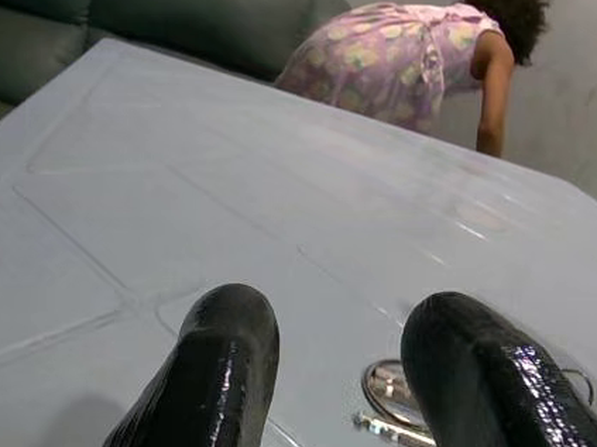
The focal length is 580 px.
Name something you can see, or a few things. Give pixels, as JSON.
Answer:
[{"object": "keys", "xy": [409, 415]}]

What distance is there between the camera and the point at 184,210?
316mm

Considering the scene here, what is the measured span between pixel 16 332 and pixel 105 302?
0.119 feet

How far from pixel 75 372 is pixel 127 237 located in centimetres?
10.4

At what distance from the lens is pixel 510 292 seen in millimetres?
368

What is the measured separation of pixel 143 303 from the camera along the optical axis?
0.705 ft

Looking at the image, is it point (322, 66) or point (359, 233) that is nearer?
point (359, 233)

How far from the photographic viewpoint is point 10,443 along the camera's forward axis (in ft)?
0.446

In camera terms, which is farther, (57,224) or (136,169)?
(136,169)

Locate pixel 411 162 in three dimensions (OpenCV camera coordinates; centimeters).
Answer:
(14.0, -7.4, 71.9)

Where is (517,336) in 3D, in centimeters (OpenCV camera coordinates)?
(3.0, 1.6, 7.9)

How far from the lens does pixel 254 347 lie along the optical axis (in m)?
0.079

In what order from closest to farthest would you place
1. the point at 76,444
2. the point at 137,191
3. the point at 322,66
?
the point at 76,444
the point at 137,191
the point at 322,66

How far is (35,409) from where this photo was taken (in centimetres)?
14.9

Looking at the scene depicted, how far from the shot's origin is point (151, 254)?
25.5 cm

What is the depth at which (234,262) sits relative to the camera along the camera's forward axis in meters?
0.275

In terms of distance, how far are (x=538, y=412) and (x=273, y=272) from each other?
0.218 m

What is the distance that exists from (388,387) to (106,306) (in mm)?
108
